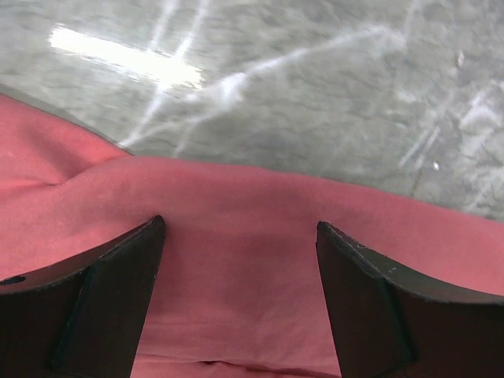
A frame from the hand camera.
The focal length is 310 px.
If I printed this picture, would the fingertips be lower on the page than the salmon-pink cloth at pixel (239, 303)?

no

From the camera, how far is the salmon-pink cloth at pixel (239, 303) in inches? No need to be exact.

~7 inches

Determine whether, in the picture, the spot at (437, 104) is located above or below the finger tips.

above

